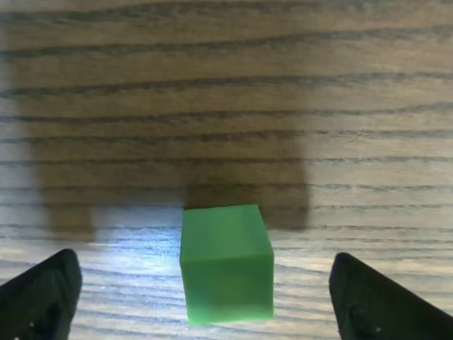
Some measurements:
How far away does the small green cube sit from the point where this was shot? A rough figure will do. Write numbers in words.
eighty-seven millimetres
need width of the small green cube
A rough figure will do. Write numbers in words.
twenty-seven millimetres
